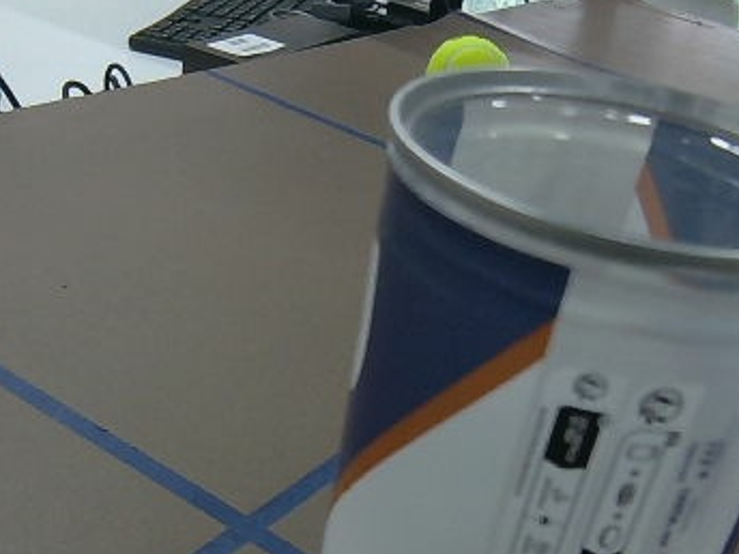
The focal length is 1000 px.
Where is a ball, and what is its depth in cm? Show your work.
Pixel: (467, 50)
Edges: (433, 56), (502, 50)
Size in the image = √((502 − 433)² + (56 − 50)²) = 69 px
Real size ≈ 5.5 cm
Depth = focal length × real size ÷ size in the image = 1000 × 5.5 ÷ 69 = 79.7 cm
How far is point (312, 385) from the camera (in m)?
0.468
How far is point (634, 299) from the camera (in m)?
0.125
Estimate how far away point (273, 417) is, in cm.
44.1
